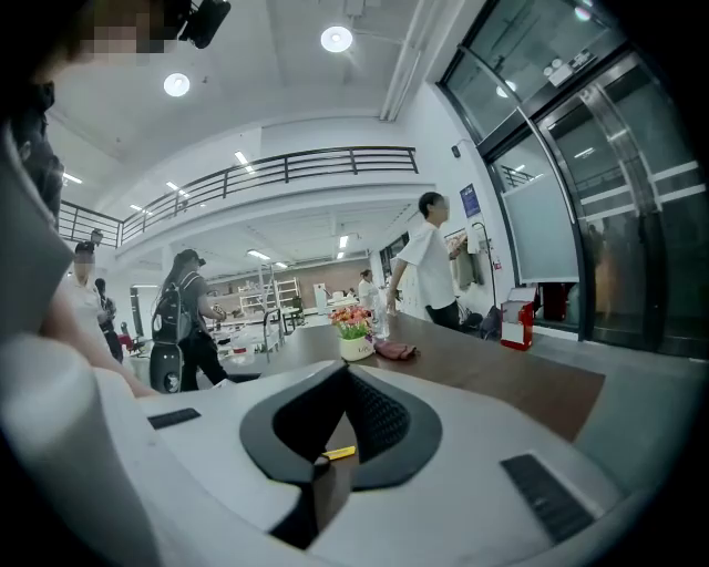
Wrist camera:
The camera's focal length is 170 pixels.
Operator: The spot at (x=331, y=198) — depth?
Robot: 2.41 meters
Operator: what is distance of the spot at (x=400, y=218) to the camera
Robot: 3.92 meters
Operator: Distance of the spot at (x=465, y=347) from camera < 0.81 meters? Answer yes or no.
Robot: yes
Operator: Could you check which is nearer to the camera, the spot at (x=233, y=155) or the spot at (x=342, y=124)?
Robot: the spot at (x=342, y=124)
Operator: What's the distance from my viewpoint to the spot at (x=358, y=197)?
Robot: 2.45 meters
